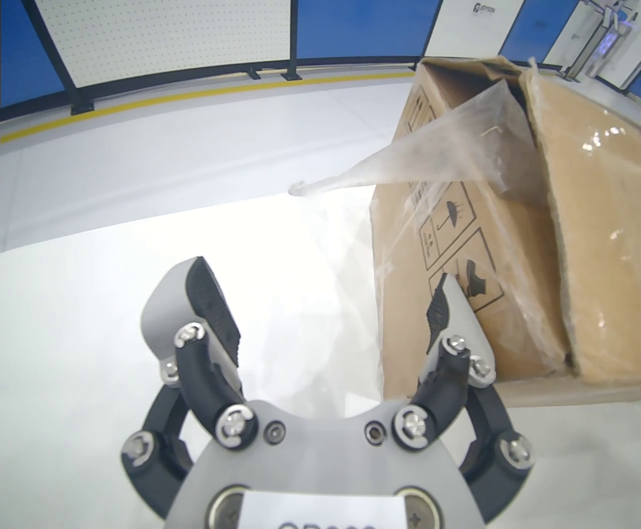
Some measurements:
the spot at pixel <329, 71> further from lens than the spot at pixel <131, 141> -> Yes
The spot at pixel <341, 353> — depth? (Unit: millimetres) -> About 213 millimeters from the camera.
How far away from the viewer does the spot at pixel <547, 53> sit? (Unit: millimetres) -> The spot at pixel <547, 53> sits about 3038 millimeters away.
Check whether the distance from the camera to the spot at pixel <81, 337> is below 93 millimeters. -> No
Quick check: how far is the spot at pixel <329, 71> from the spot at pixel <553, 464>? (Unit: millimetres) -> Just about 2658 millimeters.
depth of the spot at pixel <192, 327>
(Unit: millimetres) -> 81 millimeters.
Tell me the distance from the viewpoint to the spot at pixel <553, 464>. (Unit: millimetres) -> 180 millimeters or so.
